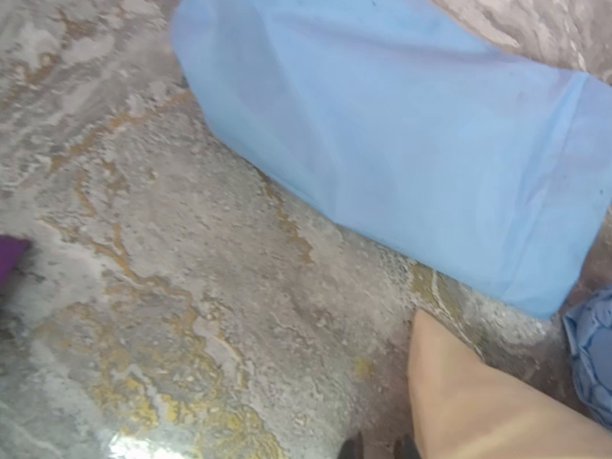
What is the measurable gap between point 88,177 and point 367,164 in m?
0.097

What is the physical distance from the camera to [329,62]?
137 millimetres

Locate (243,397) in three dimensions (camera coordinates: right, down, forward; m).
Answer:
(-0.021, 0.058, 0.148)

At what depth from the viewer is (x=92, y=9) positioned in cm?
15.7

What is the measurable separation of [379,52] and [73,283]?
130 mm

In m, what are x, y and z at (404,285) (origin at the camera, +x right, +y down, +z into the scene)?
(0.041, 0.021, 0.152)

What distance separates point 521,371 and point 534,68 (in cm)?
11.9

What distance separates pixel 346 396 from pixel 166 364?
66mm

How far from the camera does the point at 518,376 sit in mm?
151

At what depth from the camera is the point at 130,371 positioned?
0.148m

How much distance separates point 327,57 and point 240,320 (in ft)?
0.308

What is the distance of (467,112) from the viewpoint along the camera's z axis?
0.138 m

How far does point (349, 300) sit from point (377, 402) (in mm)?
39

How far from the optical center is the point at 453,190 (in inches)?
5.47

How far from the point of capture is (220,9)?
126mm

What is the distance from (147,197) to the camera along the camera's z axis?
0.153m

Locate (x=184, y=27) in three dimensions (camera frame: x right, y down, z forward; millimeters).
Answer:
(-34, -56, 124)

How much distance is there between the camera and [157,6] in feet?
0.517
